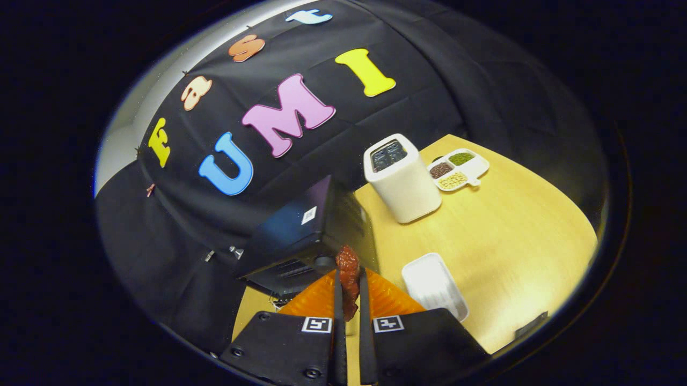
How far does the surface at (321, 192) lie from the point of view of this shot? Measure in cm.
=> 36.5 cm
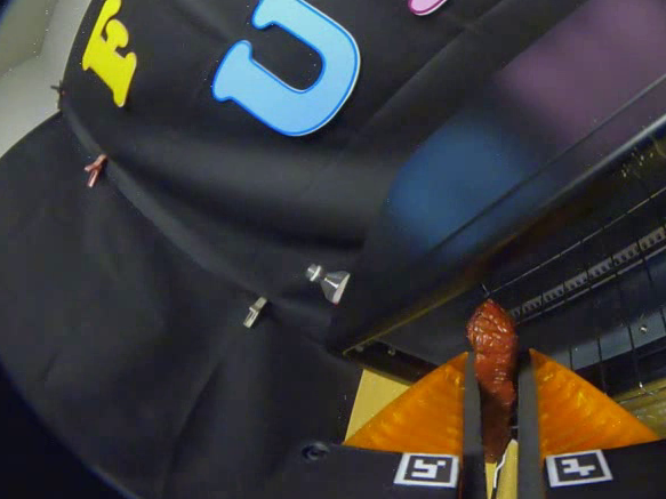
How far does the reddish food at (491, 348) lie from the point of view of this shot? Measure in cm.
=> 12.0 cm
